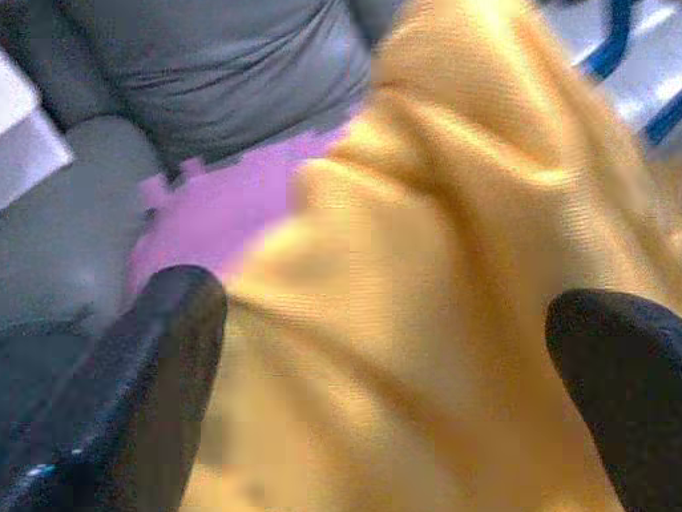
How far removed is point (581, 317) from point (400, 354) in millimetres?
37

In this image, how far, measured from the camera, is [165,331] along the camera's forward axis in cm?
7.8

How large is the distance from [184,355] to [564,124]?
0.083 metres

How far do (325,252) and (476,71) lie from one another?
0.157 feet

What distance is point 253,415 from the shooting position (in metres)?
0.112

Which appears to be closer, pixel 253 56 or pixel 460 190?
pixel 460 190

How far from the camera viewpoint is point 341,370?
11.3 centimetres

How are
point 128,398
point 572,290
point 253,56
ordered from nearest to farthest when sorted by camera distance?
point 128,398 → point 572,290 → point 253,56

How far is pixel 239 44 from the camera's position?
107.3cm

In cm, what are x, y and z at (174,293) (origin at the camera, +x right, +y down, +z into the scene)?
(-2.8, 0.6, 9.2)

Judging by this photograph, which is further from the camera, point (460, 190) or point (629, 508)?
point (460, 190)

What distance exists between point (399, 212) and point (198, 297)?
0.046 meters

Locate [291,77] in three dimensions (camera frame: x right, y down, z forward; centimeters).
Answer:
(-10.1, -36.3, 111.0)

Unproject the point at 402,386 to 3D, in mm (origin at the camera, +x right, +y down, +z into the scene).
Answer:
(13, 28, 113)

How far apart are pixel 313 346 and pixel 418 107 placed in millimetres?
54

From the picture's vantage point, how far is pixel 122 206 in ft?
3.155

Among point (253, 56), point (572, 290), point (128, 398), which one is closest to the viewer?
point (128, 398)

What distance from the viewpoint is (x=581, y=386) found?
0.306ft

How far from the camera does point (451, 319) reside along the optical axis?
116 millimetres

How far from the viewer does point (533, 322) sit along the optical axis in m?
0.111

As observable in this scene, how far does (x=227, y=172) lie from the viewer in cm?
101.3

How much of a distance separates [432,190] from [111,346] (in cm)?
7.0

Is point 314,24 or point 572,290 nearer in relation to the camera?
point 572,290
